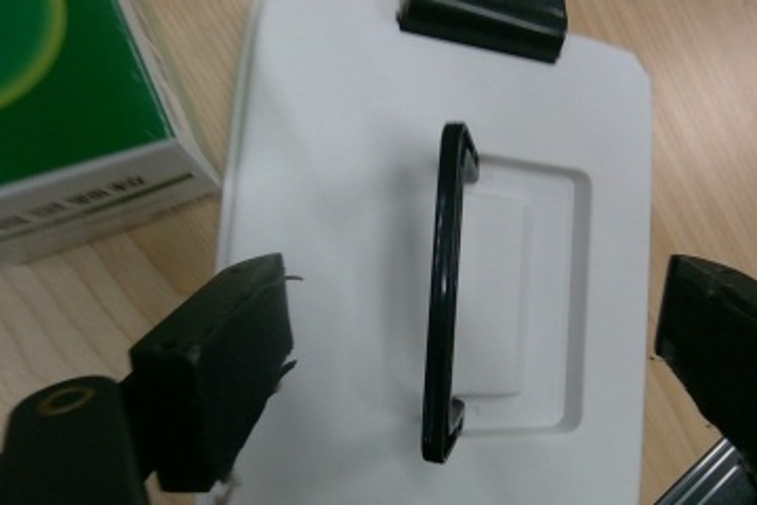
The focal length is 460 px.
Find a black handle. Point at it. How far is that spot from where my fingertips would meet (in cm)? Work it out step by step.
Where the fingertips would meet: at (472, 278), depth ~ 11.2 cm
Black handle: at (444, 293), depth ~ 13.3 cm
Forward = object depth - fingertip depth = 13.3 - 11.2 = 2.1 cm
Right of the fingertips ~ -0.6 cm
Down from the fingertips ~ 0.5 cm
Distance = sqrt(forward**2 + right**2 + down**2) = sqrt(2.1**2 + (-0.6)**2 + 0.5**2) = 2.2 cm
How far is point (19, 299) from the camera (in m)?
0.159
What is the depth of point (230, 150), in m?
0.158
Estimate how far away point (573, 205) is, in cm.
20.1
